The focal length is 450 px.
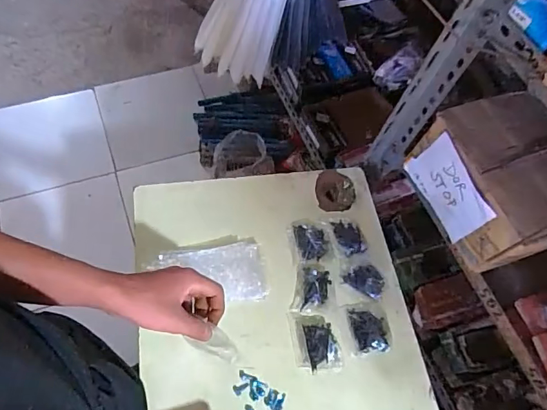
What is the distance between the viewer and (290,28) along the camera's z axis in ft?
3.273

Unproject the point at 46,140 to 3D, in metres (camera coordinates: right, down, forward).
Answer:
(-0.845, -0.242, 1.597)

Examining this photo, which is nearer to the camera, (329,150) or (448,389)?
(448,389)

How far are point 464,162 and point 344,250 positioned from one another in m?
0.215

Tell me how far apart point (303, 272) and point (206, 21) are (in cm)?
61.4

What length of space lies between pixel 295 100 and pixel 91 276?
0.843 metres

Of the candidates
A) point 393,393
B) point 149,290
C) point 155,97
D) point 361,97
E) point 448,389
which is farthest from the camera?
point 155,97

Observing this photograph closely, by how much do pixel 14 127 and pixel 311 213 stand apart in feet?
4.485

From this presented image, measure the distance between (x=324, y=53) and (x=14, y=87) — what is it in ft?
4.218

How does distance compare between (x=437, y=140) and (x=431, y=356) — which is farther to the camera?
(x=431, y=356)

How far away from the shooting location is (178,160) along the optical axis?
1610mm

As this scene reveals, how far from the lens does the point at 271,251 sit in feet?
2.377

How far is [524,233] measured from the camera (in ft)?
1.969

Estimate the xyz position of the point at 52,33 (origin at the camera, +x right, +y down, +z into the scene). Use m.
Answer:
(-0.947, -0.737, 1.825)

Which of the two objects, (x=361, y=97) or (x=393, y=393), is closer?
(x=393, y=393)

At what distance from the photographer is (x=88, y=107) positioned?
5.484 feet

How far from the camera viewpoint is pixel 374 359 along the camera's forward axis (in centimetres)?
66.7

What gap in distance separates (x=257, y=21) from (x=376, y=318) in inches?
23.67

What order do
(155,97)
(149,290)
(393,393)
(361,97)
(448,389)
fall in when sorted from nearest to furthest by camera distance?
(149,290) → (393,393) → (448,389) → (361,97) → (155,97)

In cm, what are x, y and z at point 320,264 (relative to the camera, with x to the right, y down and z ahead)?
(6.8, 9.1, 71.6)

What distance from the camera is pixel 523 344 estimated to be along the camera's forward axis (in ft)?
2.204

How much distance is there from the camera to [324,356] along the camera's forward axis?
652 mm

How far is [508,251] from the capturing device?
0.622 meters
